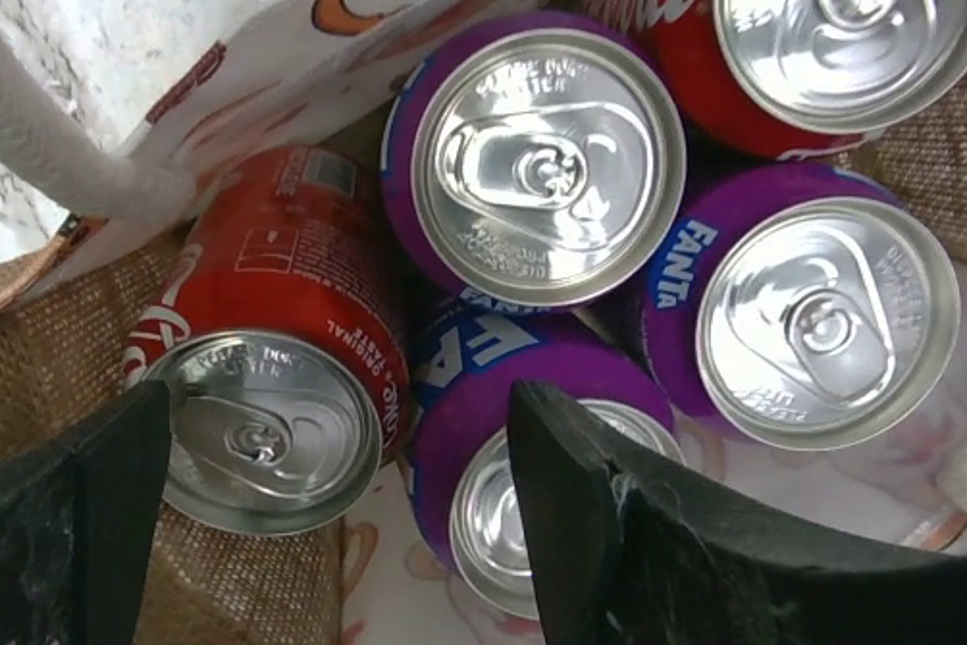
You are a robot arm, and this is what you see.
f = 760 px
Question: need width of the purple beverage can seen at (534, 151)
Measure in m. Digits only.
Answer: 0.059

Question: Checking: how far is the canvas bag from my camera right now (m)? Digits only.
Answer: 0.134

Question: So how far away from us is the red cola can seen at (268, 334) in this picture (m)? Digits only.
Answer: 0.146

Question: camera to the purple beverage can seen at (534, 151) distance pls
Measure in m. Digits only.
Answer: 0.149

